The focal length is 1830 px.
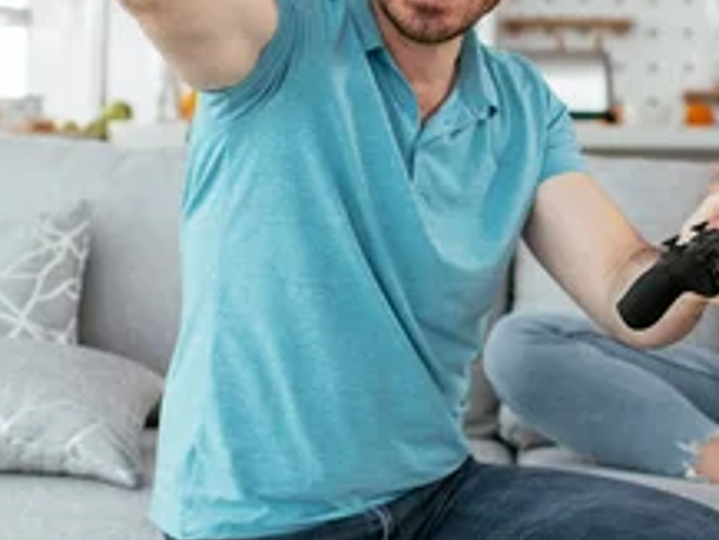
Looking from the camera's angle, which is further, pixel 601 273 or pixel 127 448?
pixel 127 448

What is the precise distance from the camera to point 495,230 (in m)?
1.77

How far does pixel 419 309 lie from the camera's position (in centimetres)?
173

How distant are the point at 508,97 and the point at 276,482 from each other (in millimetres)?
461

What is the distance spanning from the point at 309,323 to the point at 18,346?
30.6 inches

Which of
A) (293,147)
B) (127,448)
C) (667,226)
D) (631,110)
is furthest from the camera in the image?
(631,110)

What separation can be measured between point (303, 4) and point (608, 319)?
48 centimetres

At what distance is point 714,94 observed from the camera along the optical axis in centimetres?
719

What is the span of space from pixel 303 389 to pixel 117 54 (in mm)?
6853

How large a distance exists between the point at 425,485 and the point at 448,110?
1.23 ft

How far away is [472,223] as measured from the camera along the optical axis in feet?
5.73

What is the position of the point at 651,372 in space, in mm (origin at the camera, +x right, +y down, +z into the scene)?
(382, 135, 2372)

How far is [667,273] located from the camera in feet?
5.46

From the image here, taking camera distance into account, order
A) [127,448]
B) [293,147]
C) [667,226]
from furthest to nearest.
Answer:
[667,226]
[127,448]
[293,147]

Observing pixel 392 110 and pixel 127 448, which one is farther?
pixel 127 448

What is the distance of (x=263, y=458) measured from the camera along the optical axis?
1.69 m

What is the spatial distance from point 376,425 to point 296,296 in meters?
0.15

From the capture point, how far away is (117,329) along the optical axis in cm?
273

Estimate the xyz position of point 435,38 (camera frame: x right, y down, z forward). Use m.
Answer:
(0.07, -0.21, 1.66)

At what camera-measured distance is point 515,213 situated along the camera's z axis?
179cm

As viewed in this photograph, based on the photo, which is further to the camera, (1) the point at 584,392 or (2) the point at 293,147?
(1) the point at 584,392

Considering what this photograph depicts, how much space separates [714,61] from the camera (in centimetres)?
737

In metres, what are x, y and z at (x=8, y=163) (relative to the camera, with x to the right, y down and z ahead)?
(-0.54, -0.16, 2.86)
